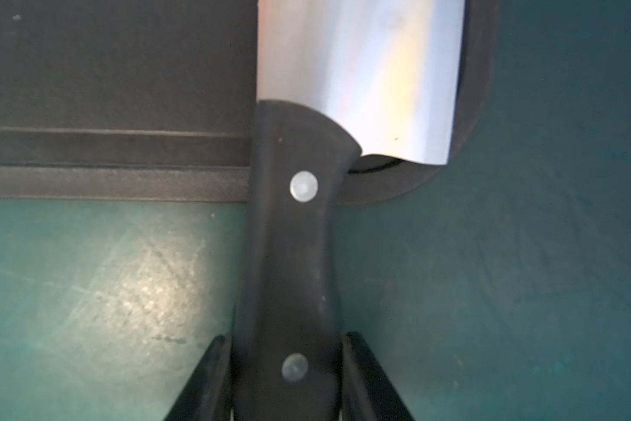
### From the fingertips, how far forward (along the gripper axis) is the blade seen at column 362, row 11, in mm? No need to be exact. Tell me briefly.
Estimated 31 mm.

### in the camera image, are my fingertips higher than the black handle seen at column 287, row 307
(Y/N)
N.

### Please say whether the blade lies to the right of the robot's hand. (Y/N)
Y

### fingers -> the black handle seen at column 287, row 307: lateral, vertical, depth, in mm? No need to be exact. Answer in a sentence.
Move 2 mm left, 32 mm up and 7 mm back.

